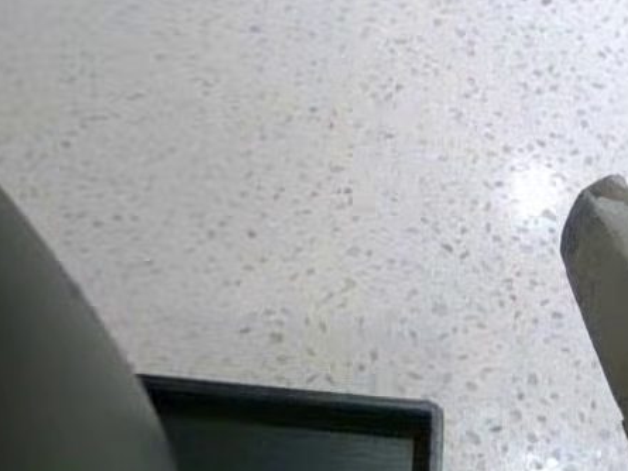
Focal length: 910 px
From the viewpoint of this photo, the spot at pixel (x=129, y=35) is 36.0 cm away.
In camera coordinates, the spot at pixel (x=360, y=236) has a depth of 30.7 cm.
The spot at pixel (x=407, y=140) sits 33.0 cm from the camera.
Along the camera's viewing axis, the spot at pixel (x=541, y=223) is 31.1 cm out.
